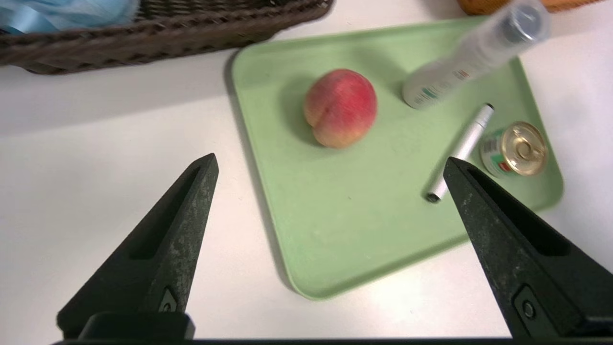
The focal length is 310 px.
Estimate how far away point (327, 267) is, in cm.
31.4
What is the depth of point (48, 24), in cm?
20.7
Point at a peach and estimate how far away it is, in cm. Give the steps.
Pixel: (340, 107)
Edges: (324, 74), (359, 139)
Size in the image = sqrt((359 - 324)**2 + (139 - 74)**2) = 74 px
Real size ~ 6.8 cm
Distance from the camera = focal length * real size / size in the image = 310 * 6.8 / 74 = 28.5 cm
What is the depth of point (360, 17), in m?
0.38
